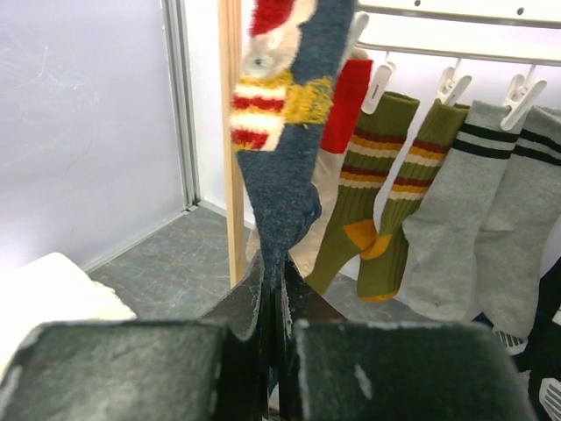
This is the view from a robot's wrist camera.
### For this photo, is the spot at pixel (267, 247) or the red sock located at (344, 106) closer to the camera?
the spot at pixel (267, 247)

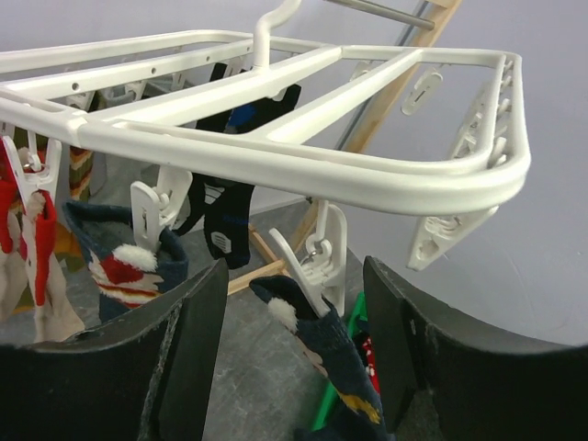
### For this photo, is the spot at pixel (425, 28) or the spot at pixel (468, 28) closer to the camera?
the spot at pixel (425, 28)

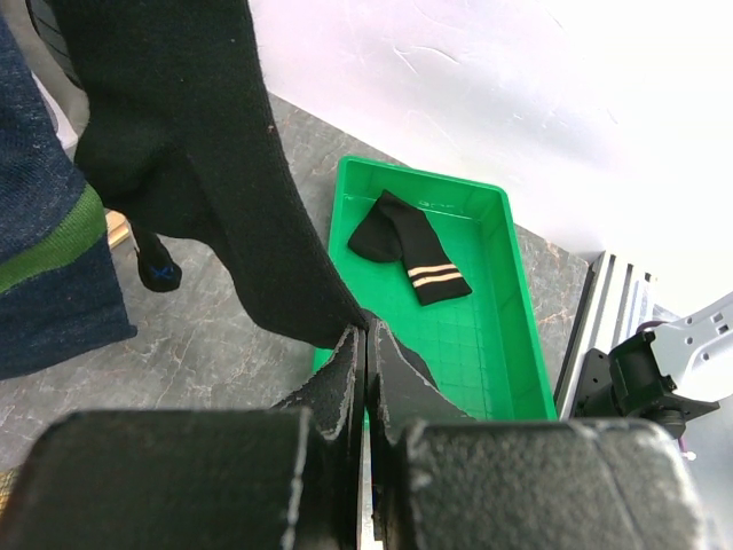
### For this photo, is the black sock located at (229, 172) or the spot at pixel (603, 472) closer to the camera?
the spot at pixel (603, 472)

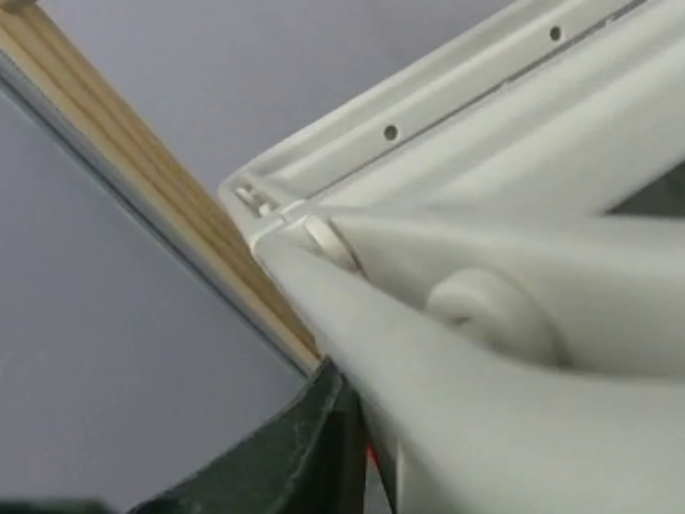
### For this photo, is the spot at pixel (641, 115) or the spot at pixel (111, 77) closer to the camera?
the spot at pixel (641, 115)

